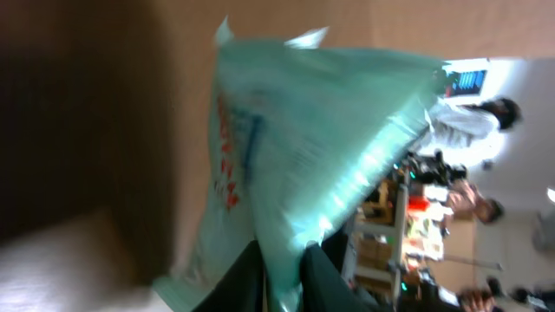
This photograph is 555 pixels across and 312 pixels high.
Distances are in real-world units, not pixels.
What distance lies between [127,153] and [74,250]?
1.51 inches

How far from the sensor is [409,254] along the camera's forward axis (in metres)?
1.46

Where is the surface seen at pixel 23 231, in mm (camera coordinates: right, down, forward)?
(-76, 22, 83)

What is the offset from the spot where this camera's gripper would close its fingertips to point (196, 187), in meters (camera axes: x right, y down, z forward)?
(-0.043, -0.017, 0.054)

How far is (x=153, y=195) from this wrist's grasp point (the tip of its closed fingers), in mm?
64

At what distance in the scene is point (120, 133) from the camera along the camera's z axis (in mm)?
109

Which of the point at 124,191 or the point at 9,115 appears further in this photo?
the point at 124,191

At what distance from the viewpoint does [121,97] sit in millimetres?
109

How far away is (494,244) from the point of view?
298.7cm

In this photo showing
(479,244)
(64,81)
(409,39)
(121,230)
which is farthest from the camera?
(479,244)

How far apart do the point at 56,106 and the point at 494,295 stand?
1.31m

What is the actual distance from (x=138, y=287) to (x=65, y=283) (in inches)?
1.22

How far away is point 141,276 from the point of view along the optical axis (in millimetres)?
121

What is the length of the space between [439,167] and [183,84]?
1622 mm

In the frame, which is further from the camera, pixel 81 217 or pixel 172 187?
pixel 172 187

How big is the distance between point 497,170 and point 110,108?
3.61m

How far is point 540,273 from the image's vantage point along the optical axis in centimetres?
282.5

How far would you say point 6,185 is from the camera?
0.08 meters

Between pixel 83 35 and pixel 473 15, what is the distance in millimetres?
646

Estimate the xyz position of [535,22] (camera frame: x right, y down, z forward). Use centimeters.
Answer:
(45.5, -23.8, 49.7)

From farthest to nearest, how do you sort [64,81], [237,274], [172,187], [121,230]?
1. [172,187]
2. [121,230]
3. [64,81]
4. [237,274]

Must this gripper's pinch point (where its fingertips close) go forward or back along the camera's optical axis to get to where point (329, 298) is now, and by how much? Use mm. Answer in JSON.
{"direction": "back", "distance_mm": 36}

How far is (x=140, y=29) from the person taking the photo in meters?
0.11

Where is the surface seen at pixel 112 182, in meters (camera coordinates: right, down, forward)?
(-0.064, 0.010, 0.107)

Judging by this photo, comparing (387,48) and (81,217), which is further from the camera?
(387,48)

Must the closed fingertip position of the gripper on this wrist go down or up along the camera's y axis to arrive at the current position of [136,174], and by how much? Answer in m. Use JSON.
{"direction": "up", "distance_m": 0.026}

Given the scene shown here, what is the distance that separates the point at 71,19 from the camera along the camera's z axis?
0.09m
